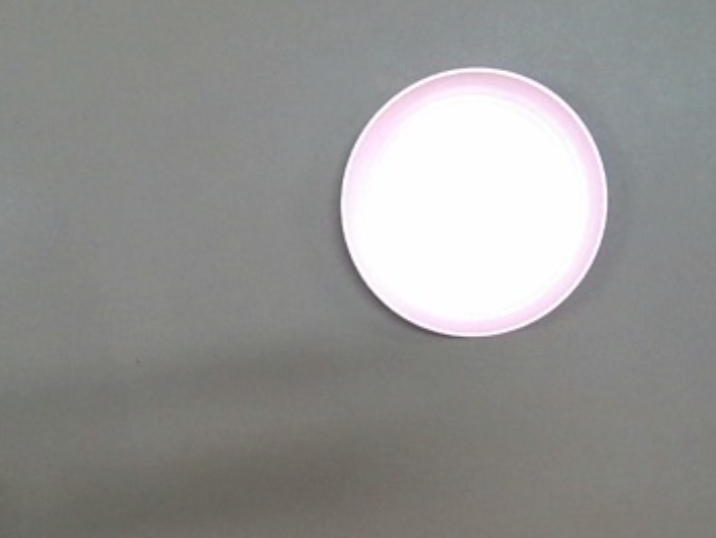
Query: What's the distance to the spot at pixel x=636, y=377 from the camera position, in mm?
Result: 608
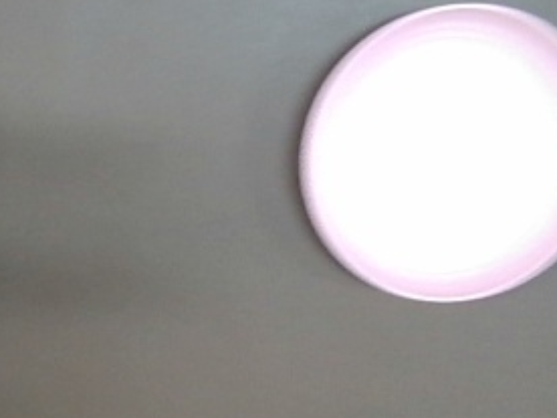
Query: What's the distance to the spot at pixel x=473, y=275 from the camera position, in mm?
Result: 565
